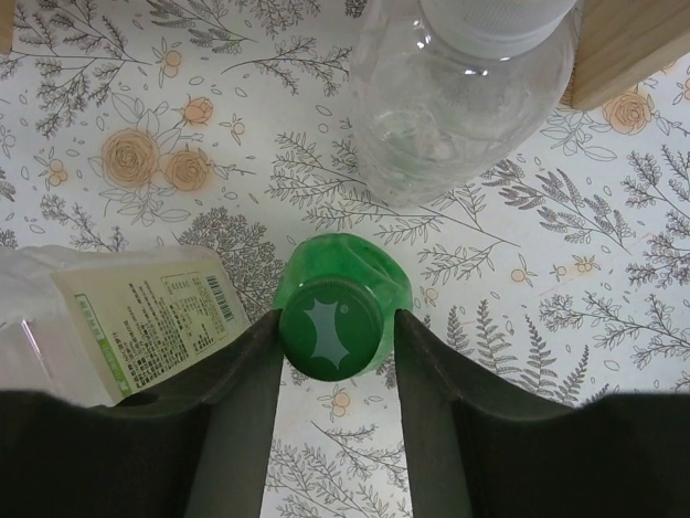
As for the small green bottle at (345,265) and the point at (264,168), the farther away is the point at (264,168).
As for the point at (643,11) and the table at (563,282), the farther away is the table at (563,282).
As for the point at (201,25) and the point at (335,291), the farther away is the point at (201,25).
